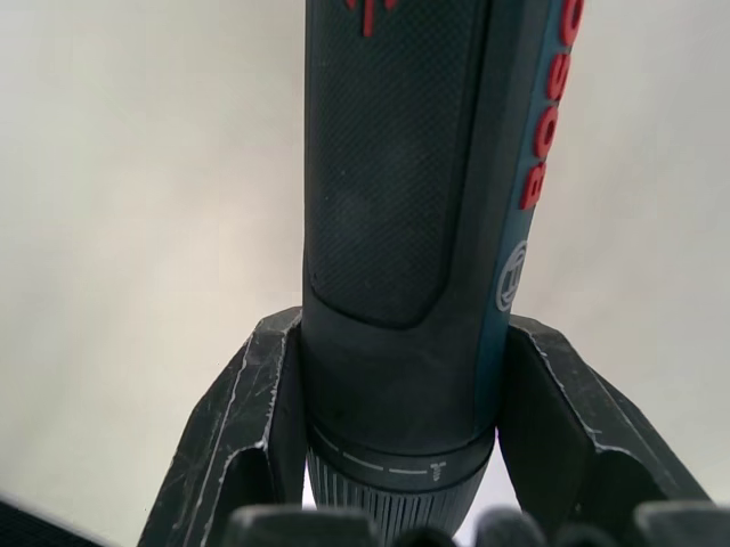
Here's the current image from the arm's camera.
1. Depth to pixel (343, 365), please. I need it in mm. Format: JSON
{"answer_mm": 71}
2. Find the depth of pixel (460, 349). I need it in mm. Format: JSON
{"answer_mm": 66}
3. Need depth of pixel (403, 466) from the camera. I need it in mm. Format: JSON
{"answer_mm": 74}
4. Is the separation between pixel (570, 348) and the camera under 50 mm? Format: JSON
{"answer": false}
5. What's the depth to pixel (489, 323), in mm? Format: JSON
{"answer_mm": 67}
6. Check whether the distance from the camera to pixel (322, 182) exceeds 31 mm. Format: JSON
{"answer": true}
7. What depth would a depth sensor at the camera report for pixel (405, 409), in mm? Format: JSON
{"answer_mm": 70}
